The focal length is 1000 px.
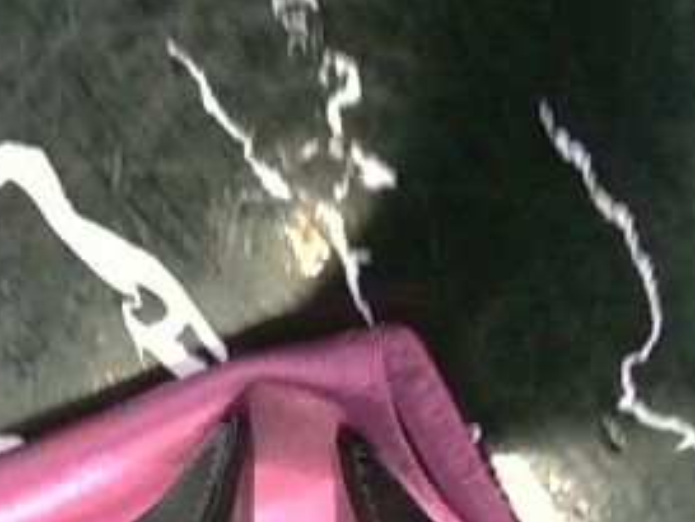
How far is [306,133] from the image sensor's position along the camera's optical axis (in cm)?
13.3

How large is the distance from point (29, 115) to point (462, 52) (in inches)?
2.46

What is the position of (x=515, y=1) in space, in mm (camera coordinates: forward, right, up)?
(120, 19, 30)

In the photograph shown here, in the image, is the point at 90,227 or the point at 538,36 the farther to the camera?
the point at 90,227

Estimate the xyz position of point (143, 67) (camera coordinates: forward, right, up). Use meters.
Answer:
(0.135, -0.028, 0.026)

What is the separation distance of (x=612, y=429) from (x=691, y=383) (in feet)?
0.041

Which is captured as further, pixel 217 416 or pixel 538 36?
pixel 217 416

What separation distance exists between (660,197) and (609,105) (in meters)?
0.013

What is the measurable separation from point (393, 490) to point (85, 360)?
63 millimetres

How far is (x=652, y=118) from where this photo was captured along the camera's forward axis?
0.121 metres

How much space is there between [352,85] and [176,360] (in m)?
0.052

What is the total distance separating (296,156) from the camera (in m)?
0.134

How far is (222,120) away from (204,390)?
4.2 centimetres

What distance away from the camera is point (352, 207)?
135 mm

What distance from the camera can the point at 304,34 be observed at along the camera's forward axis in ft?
0.419

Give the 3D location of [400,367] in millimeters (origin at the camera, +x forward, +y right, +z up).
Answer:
(140, 7, -15)

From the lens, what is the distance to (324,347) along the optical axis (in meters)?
0.143

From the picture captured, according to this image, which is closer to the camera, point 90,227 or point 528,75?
point 528,75

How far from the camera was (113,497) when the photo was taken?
0.164 metres

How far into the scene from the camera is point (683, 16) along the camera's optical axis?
0.379 feet

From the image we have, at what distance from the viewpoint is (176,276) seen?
0.147 metres
